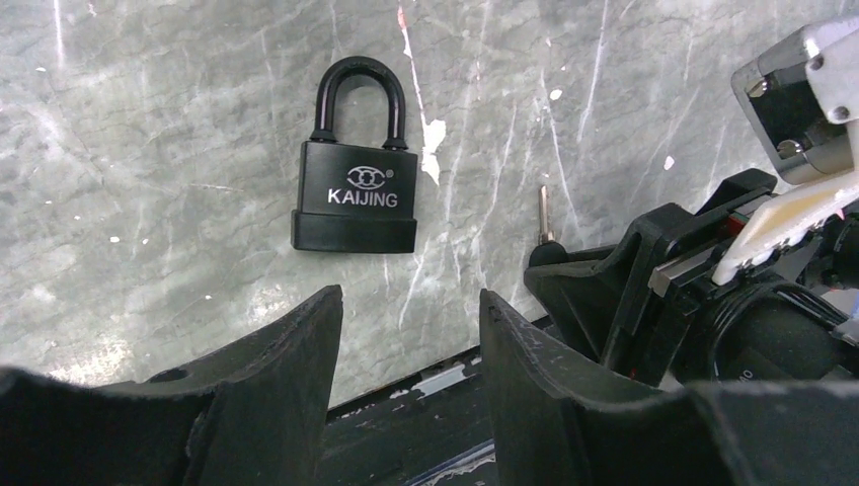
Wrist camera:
If this photo were printed on clear film and viewed from the front, would the black metal padlock be on the right or left of the key located at [550, 253]?
=> Left
If a tool sweeps the key located at [550, 253] leftward in the camera image, does the key located at [550, 253] get closer to the black metal padlock?
=> Yes
